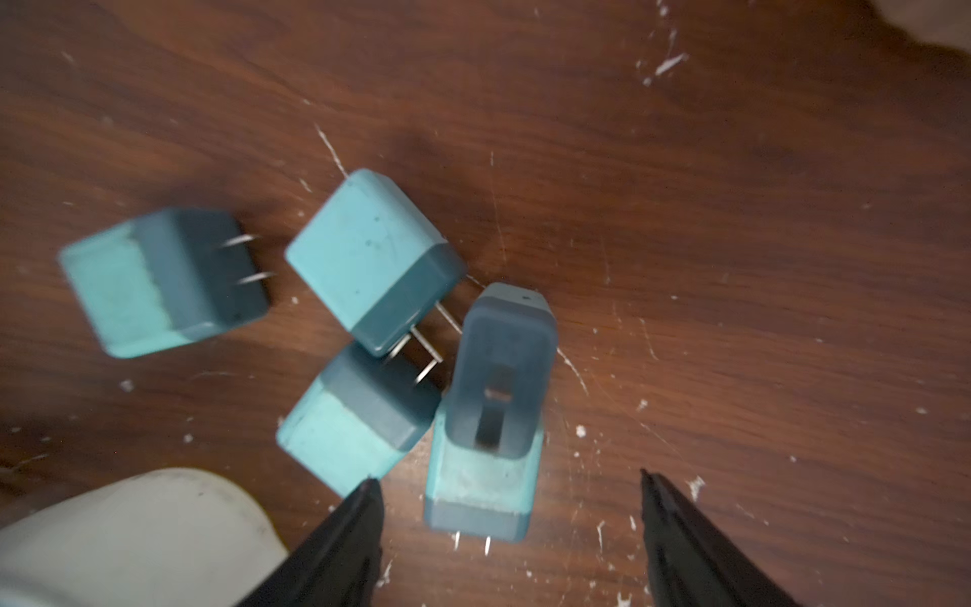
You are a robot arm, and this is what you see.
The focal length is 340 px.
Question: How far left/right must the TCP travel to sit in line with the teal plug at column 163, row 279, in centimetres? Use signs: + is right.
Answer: -10.2

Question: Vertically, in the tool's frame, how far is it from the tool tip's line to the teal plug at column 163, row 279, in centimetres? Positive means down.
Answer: -4.8

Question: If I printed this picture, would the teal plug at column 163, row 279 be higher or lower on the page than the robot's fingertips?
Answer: higher

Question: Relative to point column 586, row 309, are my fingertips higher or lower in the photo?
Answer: lower

